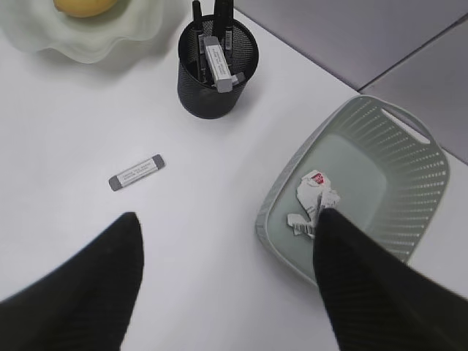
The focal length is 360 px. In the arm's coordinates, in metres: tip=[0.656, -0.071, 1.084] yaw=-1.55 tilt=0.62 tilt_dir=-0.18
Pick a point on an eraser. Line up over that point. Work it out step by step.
Eraser: pixel (135, 173)
Spot straight below the gripper: (191, 231)
Gap right in the image ≈ -0.064 m
Gap up in the image ≈ 0.064 m
Image right, in the arm's axes = (cos(yaw), sin(yaw)) = (cos(-1.55), sin(-1.55)) = (0.021, -1.000)
Image up, in the arm's axes = (-sin(yaw), cos(yaw)) = (1.000, 0.021)
Move = gap right * image right + gap up * image up = -0.064 * (0.021, -1.000) + 0.064 * (1.000, 0.021) = (0.063, 0.065) m
Goal = tip + move = (0.656, -0.071) + (0.063, 0.065) = (0.719, -0.006) m
Length of the move = sqrt(0.063^2 + 0.065^2) = 0.091 m
Lined up before moving (within 0.02 m)? 0.091 >= 0.02, so no
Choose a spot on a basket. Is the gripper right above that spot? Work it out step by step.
Basket: pixel (389, 175)
Spot straight below the gripper: (191, 231)
Gap right in the image ≈ 0.249 m
Gap up in the image ≈ 0.067 m
Image right, in the arm's axes = (cos(yaw), sin(yaw)) = (cos(-1.55), sin(-1.55)) = (0.021, -1.000)
Image up, in the arm's axes = (-sin(yaw), cos(yaw)) = (1.000, 0.021)
Move = gap right * image right + gap up * image up = 0.249 * (0.021, -1.000) + 0.067 * (1.000, 0.021) = (0.072, -0.248) m
Goal = tip + move = (0.656, -0.071) + (0.072, -0.248) = (0.728, -0.319) m
Length of the move = sqrt(0.072^2 + (-0.248)^2) = 0.258 m
Lined up (within 0.02 m)? 0.258 >= 0.02, so no
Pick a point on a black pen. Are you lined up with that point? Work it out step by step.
Black pen: pixel (202, 55)
Spot straight below the gripper: (191, 231)
Gap right in the image ≈ 0.006 m
Gap up in the image ≈ 0.185 m
Image right, in the arm's axes = (cos(yaw), sin(yaw)) = (cos(-1.55), sin(-1.55)) = (0.021, -1.000)
Image up, in the arm's axes = (-sin(yaw), cos(yaw)) = (1.000, 0.021)
Move = gap right * image right + gap up * image up = 0.006 * (0.021, -1.000) + 0.185 * (1.000, 0.021) = (0.185, -0.002) m
Goal = tip + move = (0.656, -0.071) + (0.185, -0.002) = (0.841, -0.073) m
Length of the move = sqrt(0.185^2 + (-0.002)^2) = 0.185 m
Lined up (within 0.02 m)? 0.185 >= 0.02, so no
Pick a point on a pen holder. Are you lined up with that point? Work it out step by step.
Pen holder: pixel (202, 100)
Spot straight below the gripper: (191, 231)
Gap right in the image ≈ 0.007 m
Gap up in the image ≈ 0.140 m
Image right, in the arm's axes = (cos(yaw), sin(yaw)) = (cos(-1.55), sin(-1.55)) = (0.021, -1.000)
Image up, in the arm's axes = (-sin(yaw), cos(yaw)) = (1.000, 0.021)
Move = gap right * image right + gap up * image up = 0.007 * (0.021, -1.000) + 0.140 * (1.000, 0.021) = (0.140, -0.004) m
Goal = tip + move = (0.656, -0.071) + (0.140, -0.004) = (0.796, -0.075) m
Length of the move = sqrt(0.140^2 + (-0.004)^2) = 0.140 m
Lined up (within 0.02 m)? 0.140 >= 0.02, so no
